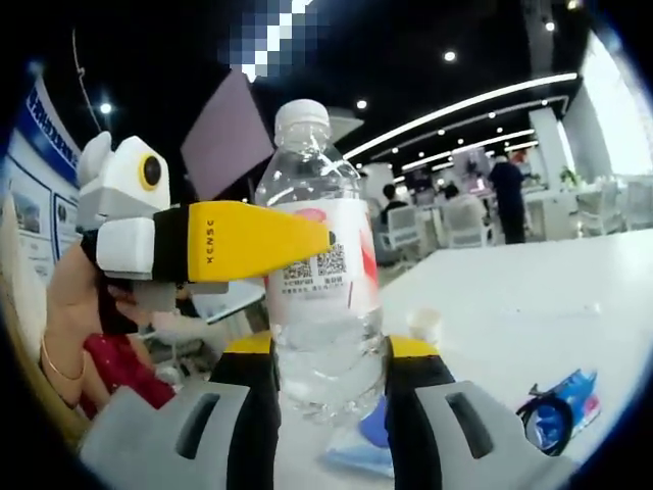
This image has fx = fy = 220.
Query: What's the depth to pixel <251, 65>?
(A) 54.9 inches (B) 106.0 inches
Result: (A)
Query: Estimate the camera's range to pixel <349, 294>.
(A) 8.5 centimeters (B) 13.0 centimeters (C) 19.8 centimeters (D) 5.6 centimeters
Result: (A)
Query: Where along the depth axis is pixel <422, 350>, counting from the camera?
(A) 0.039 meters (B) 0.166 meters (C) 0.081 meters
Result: (C)
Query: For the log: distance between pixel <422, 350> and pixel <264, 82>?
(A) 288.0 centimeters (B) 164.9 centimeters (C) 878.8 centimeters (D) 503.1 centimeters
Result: (A)
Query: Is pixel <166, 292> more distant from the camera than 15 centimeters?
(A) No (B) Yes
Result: (A)
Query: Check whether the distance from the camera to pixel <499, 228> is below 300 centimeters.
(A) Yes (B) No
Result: (A)
